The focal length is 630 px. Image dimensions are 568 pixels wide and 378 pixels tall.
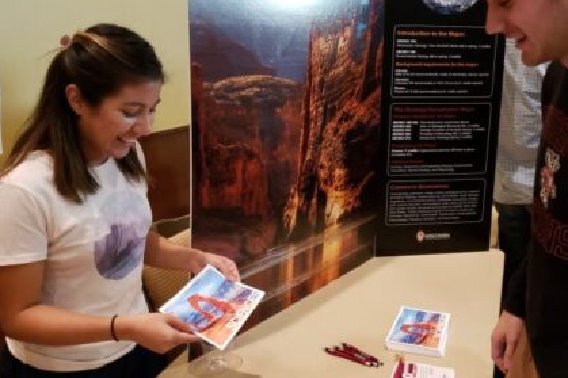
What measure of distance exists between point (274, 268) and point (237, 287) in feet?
1.02

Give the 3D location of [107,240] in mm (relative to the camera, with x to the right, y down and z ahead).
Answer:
(-374, 109, 1374)

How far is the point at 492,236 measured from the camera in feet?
8.62

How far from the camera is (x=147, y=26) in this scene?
2925 millimetres

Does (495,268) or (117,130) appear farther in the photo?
(495,268)

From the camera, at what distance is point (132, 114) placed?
1339mm

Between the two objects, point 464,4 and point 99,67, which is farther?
point 464,4

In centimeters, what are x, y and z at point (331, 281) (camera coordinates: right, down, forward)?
(16, 30, 207)

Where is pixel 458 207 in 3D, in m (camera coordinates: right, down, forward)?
(0.65, 0.07, 2.30)

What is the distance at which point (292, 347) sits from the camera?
5.51 ft

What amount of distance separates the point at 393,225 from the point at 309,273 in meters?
0.46

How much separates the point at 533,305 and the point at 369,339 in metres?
0.61

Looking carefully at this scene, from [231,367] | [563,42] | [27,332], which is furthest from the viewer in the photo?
[231,367]

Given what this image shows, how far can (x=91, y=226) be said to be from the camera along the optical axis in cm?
134

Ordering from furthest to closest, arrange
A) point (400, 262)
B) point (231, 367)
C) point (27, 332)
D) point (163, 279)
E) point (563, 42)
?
point (400, 262) > point (163, 279) > point (231, 367) > point (27, 332) > point (563, 42)

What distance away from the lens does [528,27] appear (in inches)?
40.6

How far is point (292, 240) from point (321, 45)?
58cm

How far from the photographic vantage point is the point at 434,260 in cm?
227

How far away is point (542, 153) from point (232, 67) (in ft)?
2.45

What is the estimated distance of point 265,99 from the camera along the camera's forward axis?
1645 millimetres

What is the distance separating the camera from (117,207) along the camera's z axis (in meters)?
1.42

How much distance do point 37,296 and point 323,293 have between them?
947mm

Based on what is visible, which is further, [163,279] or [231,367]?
[163,279]
